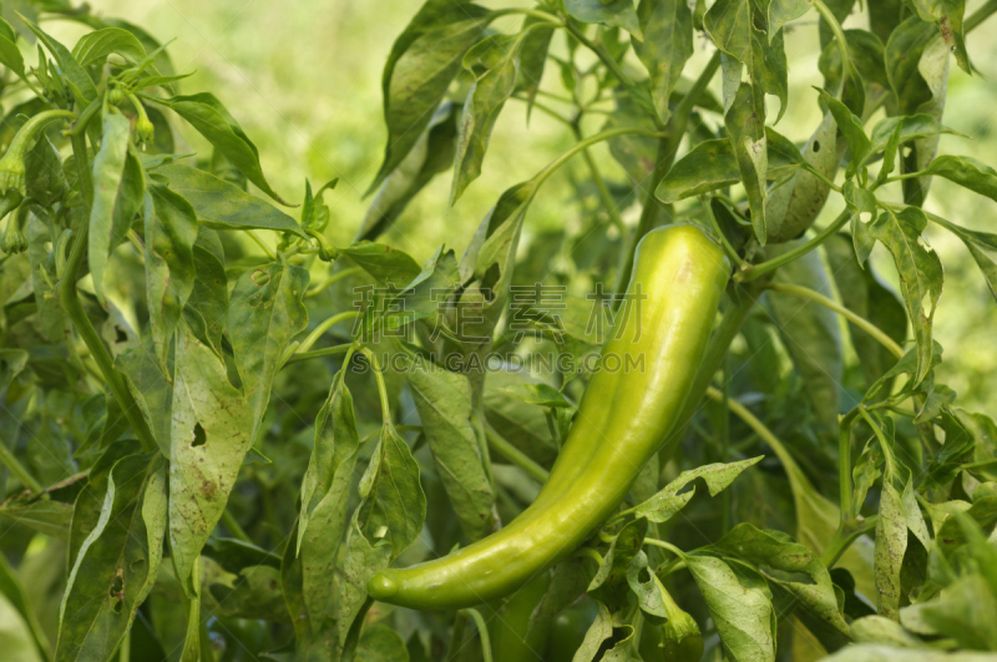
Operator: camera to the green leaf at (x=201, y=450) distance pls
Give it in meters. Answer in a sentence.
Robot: The z-distance from the camera to the green leaf at (x=201, y=450) is 0.317 meters.
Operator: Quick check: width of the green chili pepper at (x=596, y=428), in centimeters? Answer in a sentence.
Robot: The width across the green chili pepper at (x=596, y=428) works out to 2.7 centimeters.
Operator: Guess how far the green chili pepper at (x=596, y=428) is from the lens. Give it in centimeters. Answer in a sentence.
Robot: The green chili pepper at (x=596, y=428) lies at roughly 37.0 centimeters from the camera.
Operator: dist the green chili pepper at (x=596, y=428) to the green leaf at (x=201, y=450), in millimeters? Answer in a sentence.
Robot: In the real scene, the green chili pepper at (x=596, y=428) and the green leaf at (x=201, y=450) are separated by 127 millimeters, point to point.
